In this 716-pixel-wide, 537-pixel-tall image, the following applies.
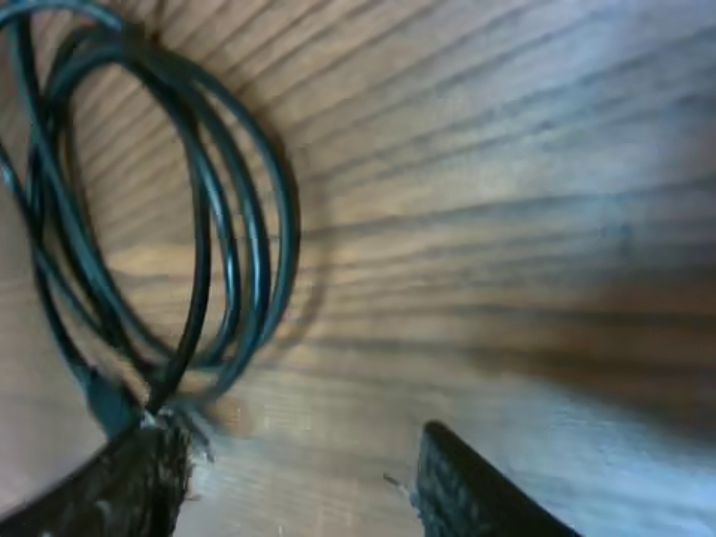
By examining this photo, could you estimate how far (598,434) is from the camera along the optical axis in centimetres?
10.2

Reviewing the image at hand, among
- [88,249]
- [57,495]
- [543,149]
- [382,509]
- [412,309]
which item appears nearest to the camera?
[57,495]

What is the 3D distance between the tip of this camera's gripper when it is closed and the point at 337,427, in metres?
0.049

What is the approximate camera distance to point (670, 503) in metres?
0.098

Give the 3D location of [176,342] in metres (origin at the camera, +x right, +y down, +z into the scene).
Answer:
(-0.069, 0.028, 0.177)

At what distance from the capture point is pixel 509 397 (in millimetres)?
110

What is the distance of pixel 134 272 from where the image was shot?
0.181 m

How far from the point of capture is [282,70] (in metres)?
0.122

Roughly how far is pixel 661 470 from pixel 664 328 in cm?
2.8

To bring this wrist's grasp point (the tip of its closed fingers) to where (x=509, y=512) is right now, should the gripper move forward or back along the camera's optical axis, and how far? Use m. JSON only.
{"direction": "back", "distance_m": 0.031}

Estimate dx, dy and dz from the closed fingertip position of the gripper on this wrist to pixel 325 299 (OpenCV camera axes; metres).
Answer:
(0.001, -0.026, 0.038)

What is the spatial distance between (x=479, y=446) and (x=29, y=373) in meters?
0.280

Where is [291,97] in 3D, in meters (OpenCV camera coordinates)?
(-0.017, -0.044, 0.122)

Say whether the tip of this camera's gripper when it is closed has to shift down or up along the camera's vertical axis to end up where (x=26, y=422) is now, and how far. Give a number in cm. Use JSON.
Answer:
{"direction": "down", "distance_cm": 6.9}

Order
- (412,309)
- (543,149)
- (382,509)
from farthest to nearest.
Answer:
(382,509) > (412,309) > (543,149)

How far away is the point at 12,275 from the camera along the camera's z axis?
253 millimetres

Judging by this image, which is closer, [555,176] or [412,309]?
[555,176]

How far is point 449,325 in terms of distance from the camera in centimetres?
11.4

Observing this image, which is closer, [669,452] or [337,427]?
[669,452]

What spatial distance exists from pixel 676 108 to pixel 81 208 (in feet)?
0.658

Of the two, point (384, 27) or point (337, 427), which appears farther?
point (337, 427)

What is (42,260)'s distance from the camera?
0.690ft

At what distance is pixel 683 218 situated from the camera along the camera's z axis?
86mm

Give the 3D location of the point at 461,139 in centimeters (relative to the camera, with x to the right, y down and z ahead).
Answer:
(2.1, -2.7, 10.2)

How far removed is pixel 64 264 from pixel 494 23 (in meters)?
0.203

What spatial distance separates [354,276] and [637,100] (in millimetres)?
69

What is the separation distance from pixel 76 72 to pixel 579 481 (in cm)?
19.3
